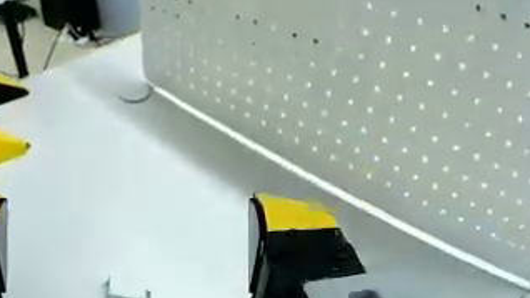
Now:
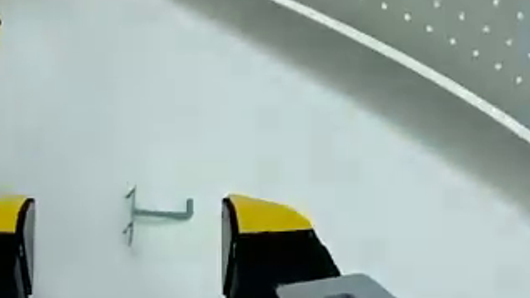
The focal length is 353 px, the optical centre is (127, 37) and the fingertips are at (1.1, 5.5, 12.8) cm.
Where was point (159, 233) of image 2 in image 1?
out of view
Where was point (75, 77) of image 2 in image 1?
[63, 191]
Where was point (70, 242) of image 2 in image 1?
out of view
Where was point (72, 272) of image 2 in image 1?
out of view
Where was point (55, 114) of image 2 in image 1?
[45, 218]
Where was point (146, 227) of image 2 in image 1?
out of view
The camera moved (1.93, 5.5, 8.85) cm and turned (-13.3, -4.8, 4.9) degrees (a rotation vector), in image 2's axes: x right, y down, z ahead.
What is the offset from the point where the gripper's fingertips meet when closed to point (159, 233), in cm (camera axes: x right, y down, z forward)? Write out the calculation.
Match in image 1: out of view, so can't triangulate
Estimated depth ≈ 20.5 cm
Right of the camera ≈ 2.1 cm
Down from the camera ≈ 12.9 cm
From the fingertips = (right, down, depth) − fingertips = (2.1, 12.9, 20.5) − (1.1, 5.5, 12.8) = (1.0, 7.4, 7.7) cm
Is that point where the fingertips would close? no
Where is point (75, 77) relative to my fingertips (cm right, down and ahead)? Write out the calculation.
Match in image 1: (63, 191)
Lens distortion: too large to triangulate
Estimated depth ≈ 34.7 cm
Right of the camera = (x − centre x) × depth ÷ focal length = (75 − 127) × 34.7 ÷ 353 = -5.1 cm
Down from the camera = (y − centre y) × depth ÷ focal length = (77 − 37) × 34.7 ÷ 353 = 3.9 cm
From the fingertips = (right, down, depth) − fingertips = (-5.1, 3.9, 34.7) − (1.1, 5.5, 12.8) = (-6.2, -1.6, 21.9) cm
Is that point where the fingertips would close? no
